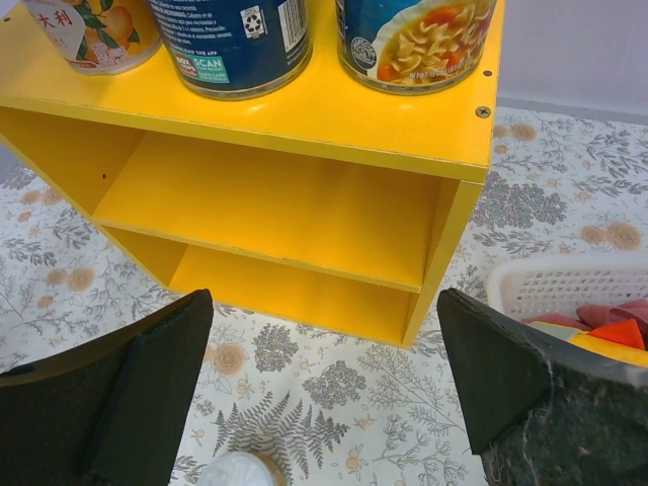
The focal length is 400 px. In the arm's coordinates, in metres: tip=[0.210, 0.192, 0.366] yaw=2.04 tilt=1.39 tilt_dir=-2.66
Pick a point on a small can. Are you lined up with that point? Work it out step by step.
Small can: pixel (399, 46)
Spot straight below the gripper: (354, 414)
Error right in the image: about 0.038 m
Error up in the image: about 0.123 m
Image right, in the arm's axes = (cos(yaw), sin(yaw)) = (cos(2.04), sin(2.04)) = (-0.452, 0.892)
Image up, in the arm's axes = (-sin(yaw), cos(yaw)) = (-0.892, -0.452)
Move = error right * image right + error up * image up = 0.038 * (-0.452, 0.892) + 0.123 * (-0.892, -0.452) = (-0.127, -0.022) m
New position = tip + move = (0.210, 0.192) + (-0.127, -0.022) = (0.083, 0.170) m
Length of the move = sqrt((-0.127)^2 + (-0.022)^2) = 0.129 m
Lined up (within 0.02 m)? 0.129 >= 0.02, so no
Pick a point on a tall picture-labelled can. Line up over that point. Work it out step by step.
Tall picture-labelled can: pixel (102, 35)
Spot straight below the gripper: (354, 414)
Error right in the image: about -0.127 m
Error up in the image: about 0.159 m
Image right, in the arm's axes = (cos(yaw), sin(yaw)) = (cos(2.04), sin(2.04)) = (-0.452, 0.892)
Image up, in the arm's axes = (-sin(yaw), cos(yaw)) = (-0.892, -0.452)
Move = error right * image right + error up * image up = -0.127 * (-0.452, 0.892) + 0.159 * (-0.892, -0.452) = (-0.084, -0.185) m
New position = tip + move = (0.210, 0.192) + (-0.084, -0.185) = (0.126, 0.007) m
Length of the move = sqrt((-0.084)^2 + (-0.185)^2) = 0.203 m
Already lined up (within 0.02 m)? 0.203 >= 0.02, so no
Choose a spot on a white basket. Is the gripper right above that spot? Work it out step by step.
White basket: pixel (530, 288)
Spot straight below the gripper: (354, 414)
Error right in the image: about 0.206 m
Error up in the image: about 0.125 m
Image right, in the arm's axes = (cos(yaw), sin(yaw)) = (cos(2.04), sin(2.04)) = (-0.452, 0.892)
Image up, in the arm's axes = (-sin(yaw), cos(yaw)) = (-0.892, -0.452)
Move = error right * image right + error up * image up = 0.206 * (-0.452, 0.892) + 0.125 * (-0.892, -0.452) = (-0.205, 0.127) m
New position = tip + move = (0.210, 0.192) + (-0.205, 0.127) = (0.005, 0.319) m
Length of the move = sqrt((-0.205)^2 + 0.127^2) = 0.241 m
Lined up (within 0.02 m)? 0.241 >= 0.02, so no
